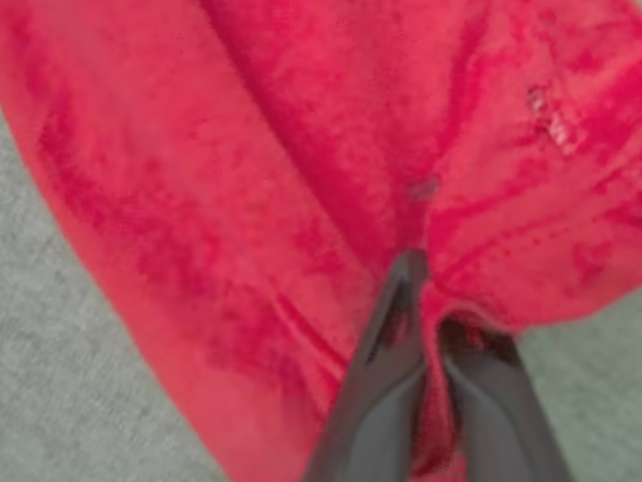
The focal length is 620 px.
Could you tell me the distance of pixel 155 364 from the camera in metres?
0.141

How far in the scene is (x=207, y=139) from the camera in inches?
4.95

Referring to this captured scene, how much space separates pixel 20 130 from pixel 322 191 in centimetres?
6.5

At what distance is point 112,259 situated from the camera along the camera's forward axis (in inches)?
5.54

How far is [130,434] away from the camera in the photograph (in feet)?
0.467

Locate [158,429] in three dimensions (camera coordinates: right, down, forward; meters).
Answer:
(-0.035, 0.041, 0.142)

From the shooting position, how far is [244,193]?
4.91 inches

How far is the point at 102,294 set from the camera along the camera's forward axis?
142 mm

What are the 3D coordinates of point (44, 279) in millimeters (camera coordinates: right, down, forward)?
(-58, 8, 143)

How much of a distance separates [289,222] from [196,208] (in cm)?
2.2

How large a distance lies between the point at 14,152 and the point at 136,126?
1.14 inches

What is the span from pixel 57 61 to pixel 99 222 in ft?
0.114

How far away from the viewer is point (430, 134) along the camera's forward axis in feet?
0.399

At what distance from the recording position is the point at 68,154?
0.140 metres

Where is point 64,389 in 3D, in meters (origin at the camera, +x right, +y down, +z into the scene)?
(-0.054, 0.032, 0.143)

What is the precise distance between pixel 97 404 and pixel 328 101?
8.2cm

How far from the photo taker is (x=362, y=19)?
0.125 m

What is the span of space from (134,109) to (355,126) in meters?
0.044
